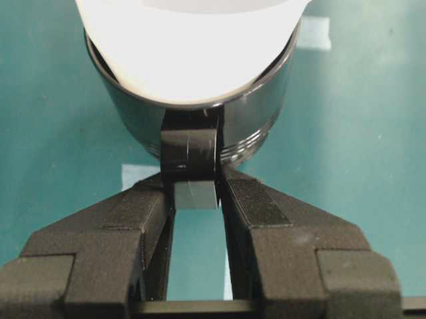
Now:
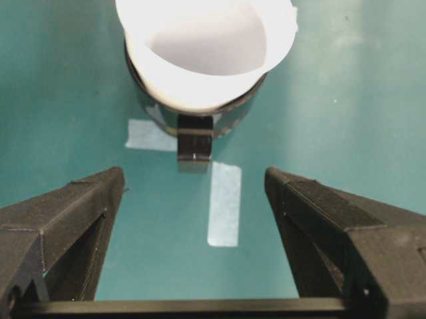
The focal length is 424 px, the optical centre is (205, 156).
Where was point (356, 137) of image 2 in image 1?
[404, 182]
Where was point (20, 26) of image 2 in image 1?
out of view
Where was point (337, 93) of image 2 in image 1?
[380, 126]
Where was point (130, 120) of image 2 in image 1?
[126, 162]
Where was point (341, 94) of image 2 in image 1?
[385, 128]
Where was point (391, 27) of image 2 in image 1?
out of view
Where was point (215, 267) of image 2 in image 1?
out of view
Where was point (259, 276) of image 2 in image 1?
out of view
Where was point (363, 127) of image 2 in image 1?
[412, 169]
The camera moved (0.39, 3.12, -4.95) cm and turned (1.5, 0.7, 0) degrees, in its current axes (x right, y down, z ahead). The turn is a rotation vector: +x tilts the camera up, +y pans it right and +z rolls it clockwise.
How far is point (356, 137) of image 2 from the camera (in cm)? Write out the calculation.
In image 1: (404, 182)
Lens distortion: small
Corrected for the turn = (404, 182) rotated by (-1.5, -0.7, 0) degrees = (398, 193)
Parallax in y = 193 - 137 = 56 px
Pixels from centre = 193 - 156 = 37 px
Depth = (focal length * move down - pixels from centre * move ahead) / parallax = (424 * 3.12 - 37 * (-4.95)) / 56 = (1322.88 - (-183.15)) / 56 = 1506.03 / 56 = 26.9 cm
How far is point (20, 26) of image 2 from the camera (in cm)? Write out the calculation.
In image 1: out of view, so can't triangulate
Estimated depth: about 27.4 cm
